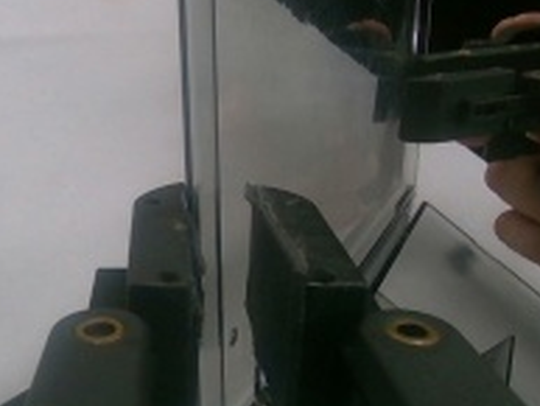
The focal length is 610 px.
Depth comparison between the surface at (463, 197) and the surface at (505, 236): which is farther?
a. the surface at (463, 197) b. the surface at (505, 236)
a
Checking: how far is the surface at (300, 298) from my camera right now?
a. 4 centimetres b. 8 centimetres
b
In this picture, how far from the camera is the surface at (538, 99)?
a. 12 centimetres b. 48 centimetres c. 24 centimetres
c
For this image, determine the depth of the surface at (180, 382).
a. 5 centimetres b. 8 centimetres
b
